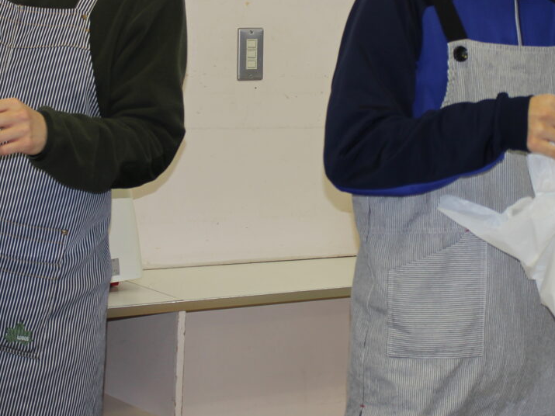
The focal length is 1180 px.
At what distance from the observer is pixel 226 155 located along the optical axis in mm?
3026

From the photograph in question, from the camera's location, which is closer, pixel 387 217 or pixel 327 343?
pixel 387 217

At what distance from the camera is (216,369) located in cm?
271

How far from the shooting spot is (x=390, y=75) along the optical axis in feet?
5.48

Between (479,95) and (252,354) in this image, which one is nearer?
(479,95)

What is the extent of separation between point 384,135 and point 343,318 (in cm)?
132

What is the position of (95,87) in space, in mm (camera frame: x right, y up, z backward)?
(-269, 179, -1740)

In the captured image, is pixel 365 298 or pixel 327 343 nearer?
pixel 365 298

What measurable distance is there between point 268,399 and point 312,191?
631 millimetres

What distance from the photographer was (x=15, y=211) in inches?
67.6

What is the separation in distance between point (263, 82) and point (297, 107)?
0.12m

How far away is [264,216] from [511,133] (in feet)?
5.21

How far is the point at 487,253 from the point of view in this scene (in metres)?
1.70

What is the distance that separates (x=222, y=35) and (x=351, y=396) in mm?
1405

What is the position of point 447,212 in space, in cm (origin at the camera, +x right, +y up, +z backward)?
(24, -1, -168)

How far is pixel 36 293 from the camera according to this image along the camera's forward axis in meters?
1.72

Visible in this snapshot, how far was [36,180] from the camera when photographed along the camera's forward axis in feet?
5.62

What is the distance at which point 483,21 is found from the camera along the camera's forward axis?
1.73 meters

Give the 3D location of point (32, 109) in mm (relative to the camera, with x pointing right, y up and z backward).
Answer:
(-337, 137, -1624)

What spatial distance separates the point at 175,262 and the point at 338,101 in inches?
55.8

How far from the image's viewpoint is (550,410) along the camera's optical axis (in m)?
1.80
